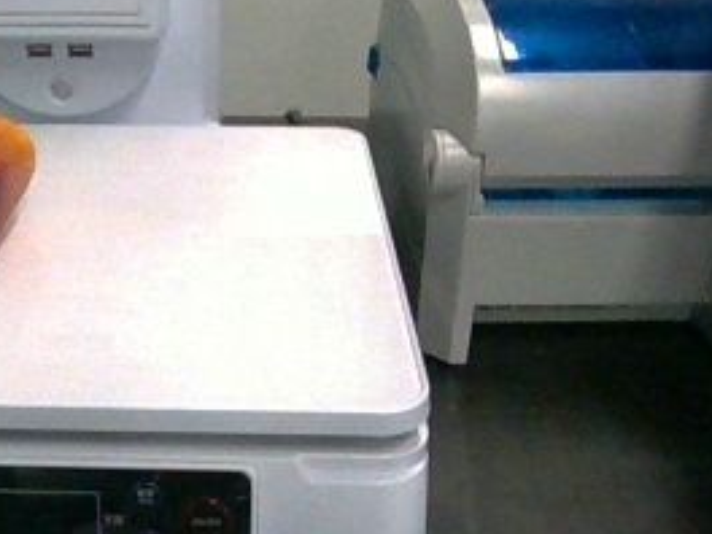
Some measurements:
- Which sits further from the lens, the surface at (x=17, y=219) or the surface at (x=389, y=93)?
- The surface at (x=389, y=93).
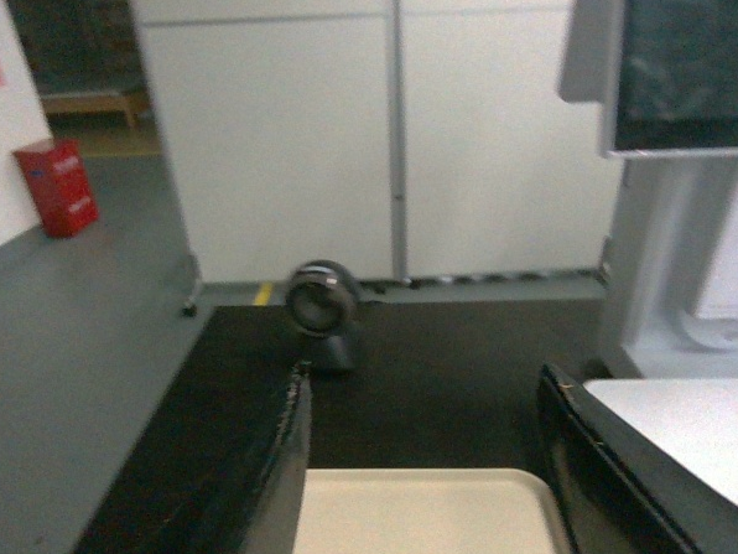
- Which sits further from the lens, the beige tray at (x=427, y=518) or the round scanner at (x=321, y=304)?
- The round scanner.
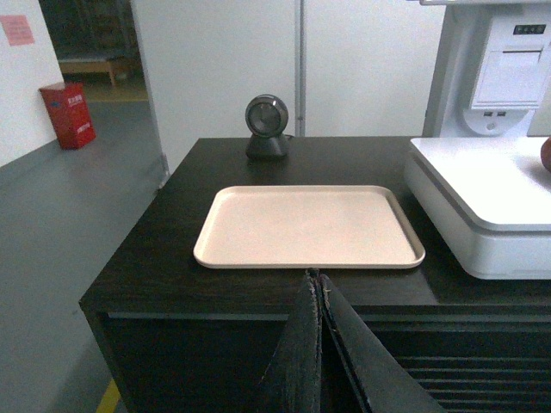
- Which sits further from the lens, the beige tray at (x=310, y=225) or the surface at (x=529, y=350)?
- The beige tray at (x=310, y=225).
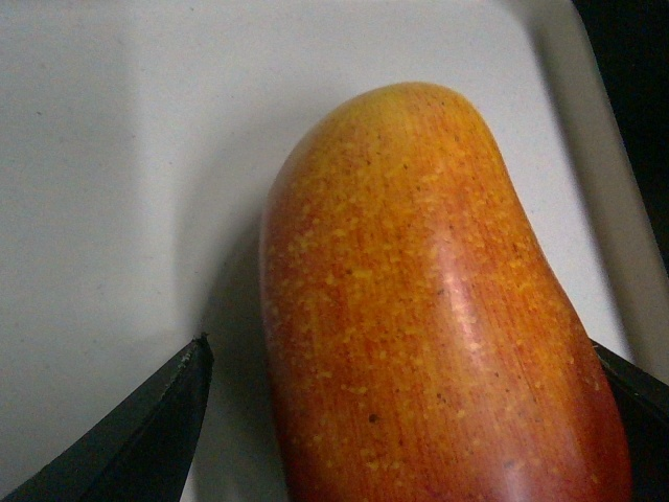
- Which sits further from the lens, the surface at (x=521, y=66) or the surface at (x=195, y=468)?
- The surface at (x=521, y=66).
